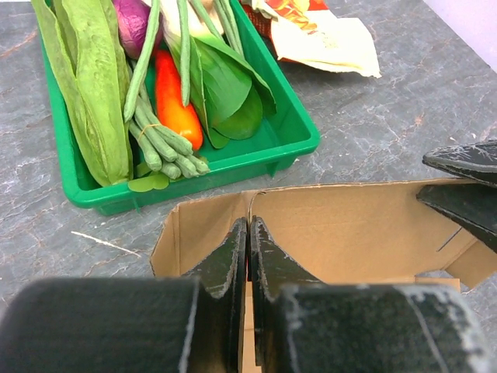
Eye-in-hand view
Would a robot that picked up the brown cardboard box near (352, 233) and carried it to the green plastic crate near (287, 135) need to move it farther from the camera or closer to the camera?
Farther.
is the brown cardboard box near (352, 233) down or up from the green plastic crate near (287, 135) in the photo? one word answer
Down.
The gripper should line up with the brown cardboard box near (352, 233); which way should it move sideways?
Right.
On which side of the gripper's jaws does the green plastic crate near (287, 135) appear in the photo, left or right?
Right.
